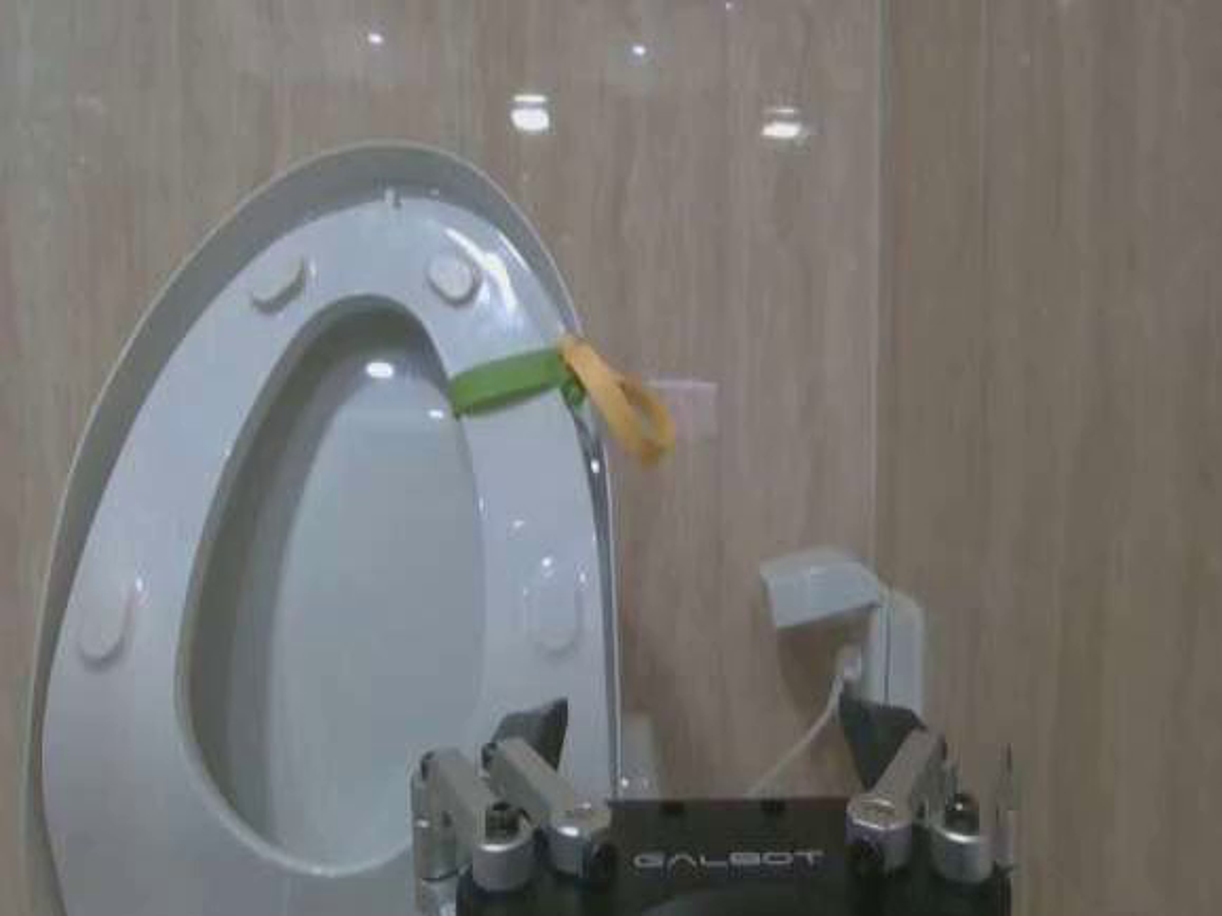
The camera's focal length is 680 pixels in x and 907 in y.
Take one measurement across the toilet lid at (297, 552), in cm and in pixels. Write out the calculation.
True span ≈ 37.8 cm
Edges: (54, 543), (609, 564)
Span in pixels = √((609 − 54)² + (564 − 543)²) = 555 px
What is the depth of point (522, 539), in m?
0.466
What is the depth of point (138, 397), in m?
0.487
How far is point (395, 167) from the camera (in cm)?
54.8
